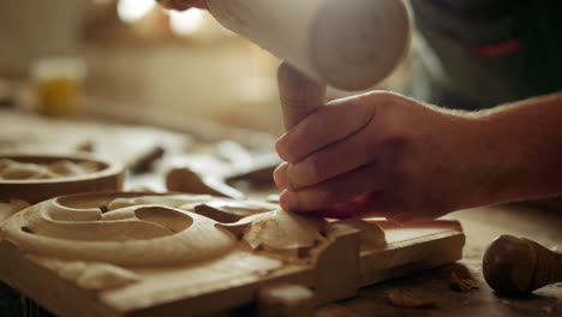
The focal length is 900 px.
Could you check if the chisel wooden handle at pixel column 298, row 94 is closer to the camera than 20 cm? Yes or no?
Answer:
No
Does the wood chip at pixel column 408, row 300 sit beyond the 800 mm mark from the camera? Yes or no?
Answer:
No
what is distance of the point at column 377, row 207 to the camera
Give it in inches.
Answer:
From the lens, the point at column 377, row 207 is about 20 in away.
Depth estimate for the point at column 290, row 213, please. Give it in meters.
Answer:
The point at column 290, row 213 lies at roughly 0.51 m from the camera.
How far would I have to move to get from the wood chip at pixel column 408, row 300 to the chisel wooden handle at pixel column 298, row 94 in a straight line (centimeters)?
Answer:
The chisel wooden handle at pixel column 298, row 94 lies at a distance from the wood chip at pixel column 408, row 300 of about 13 cm.
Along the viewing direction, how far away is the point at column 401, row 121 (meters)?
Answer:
The z-distance from the camera to the point at column 401, row 121 is 0.50 m.
